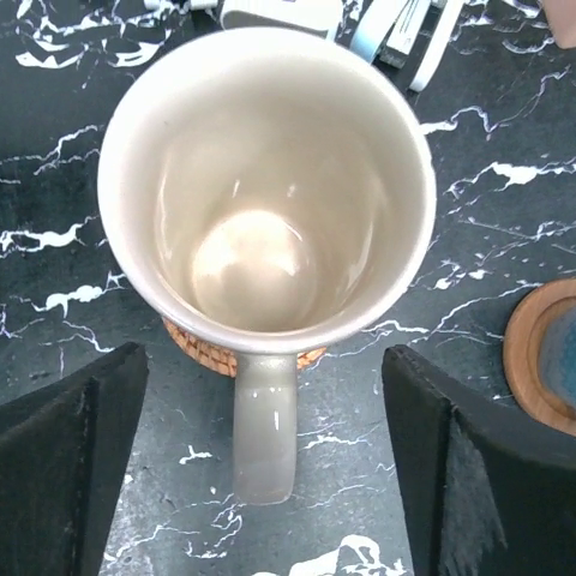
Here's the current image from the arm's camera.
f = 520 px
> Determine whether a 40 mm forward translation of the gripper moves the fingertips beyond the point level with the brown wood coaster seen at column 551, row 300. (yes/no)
No.
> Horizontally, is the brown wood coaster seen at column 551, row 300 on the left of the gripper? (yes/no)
No.
